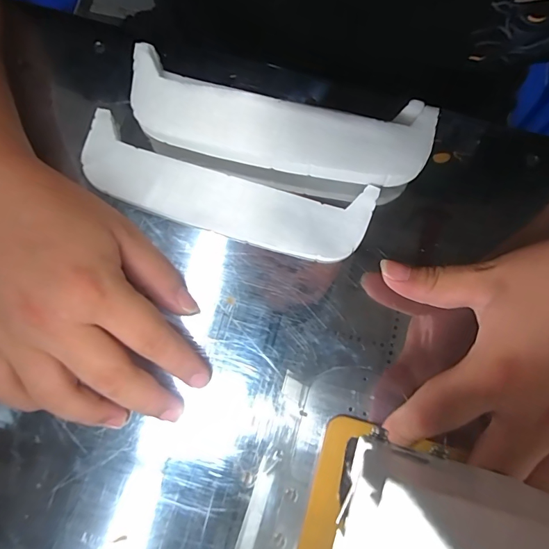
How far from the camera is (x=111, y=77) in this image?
284 mm

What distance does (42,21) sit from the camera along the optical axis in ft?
0.95

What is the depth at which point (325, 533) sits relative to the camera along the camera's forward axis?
22.2cm

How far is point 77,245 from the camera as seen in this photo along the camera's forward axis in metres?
0.20

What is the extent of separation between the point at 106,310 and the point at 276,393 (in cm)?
11.4

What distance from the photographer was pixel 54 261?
0.625 feet

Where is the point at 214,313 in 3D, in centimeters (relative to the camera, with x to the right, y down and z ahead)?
(-3.8, 2.5, 25.2)

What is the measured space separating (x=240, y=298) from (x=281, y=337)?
0.119 ft

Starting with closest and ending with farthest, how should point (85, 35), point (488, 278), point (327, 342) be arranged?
1. point (488, 278)
2. point (327, 342)
3. point (85, 35)

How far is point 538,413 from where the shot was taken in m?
0.18

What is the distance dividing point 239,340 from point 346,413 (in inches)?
3.12

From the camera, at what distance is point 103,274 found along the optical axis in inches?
7.79

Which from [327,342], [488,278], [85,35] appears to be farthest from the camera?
[85,35]

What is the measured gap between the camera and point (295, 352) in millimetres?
250

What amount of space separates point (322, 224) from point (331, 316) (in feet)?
0.20

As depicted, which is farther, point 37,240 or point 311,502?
point 311,502

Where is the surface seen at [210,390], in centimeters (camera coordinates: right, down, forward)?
(-4.1, 7.4, 25.2)

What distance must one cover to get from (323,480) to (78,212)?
0.20 meters

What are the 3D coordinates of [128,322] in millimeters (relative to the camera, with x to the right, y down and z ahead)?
(-76, 25, 204)

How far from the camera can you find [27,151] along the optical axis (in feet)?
0.75

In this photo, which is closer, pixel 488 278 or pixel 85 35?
pixel 488 278

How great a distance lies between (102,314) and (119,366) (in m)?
0.03

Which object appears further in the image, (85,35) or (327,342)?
(85,35)
